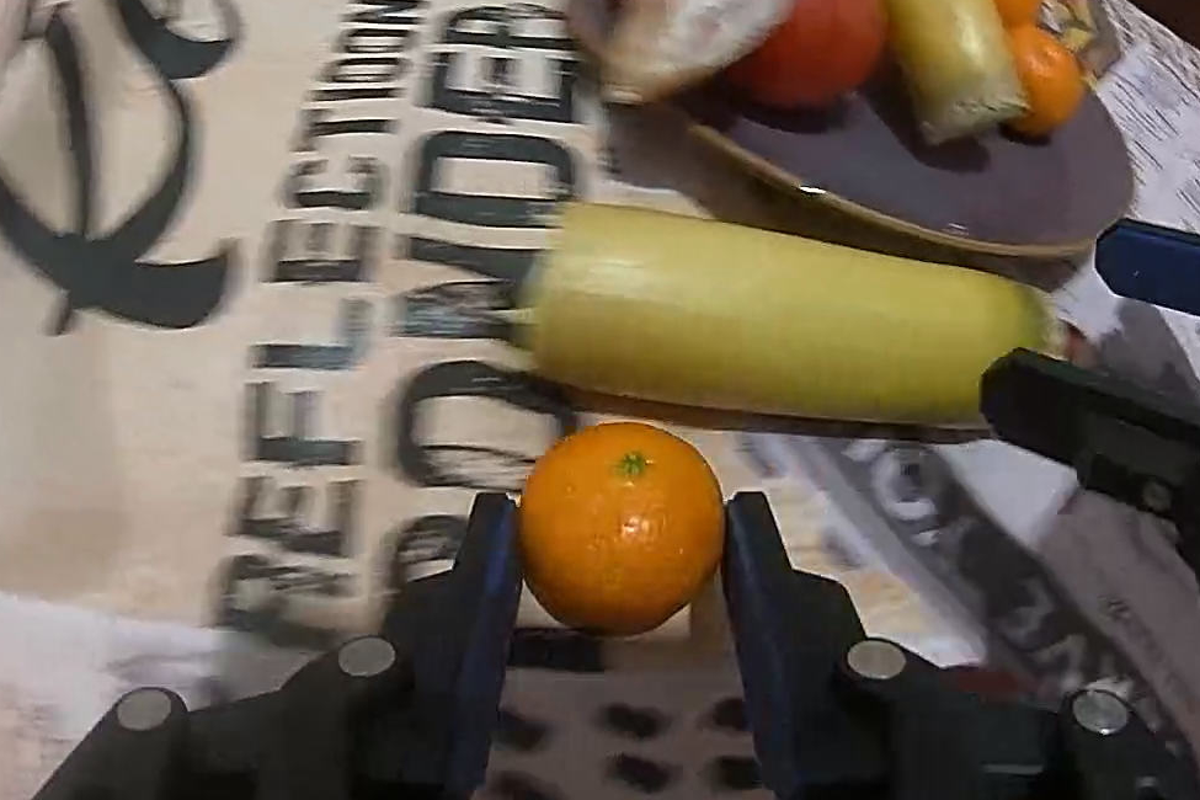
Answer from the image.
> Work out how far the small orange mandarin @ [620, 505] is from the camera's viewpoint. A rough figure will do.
I'd estimate 11 cm.
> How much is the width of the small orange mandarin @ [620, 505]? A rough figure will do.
3 cm
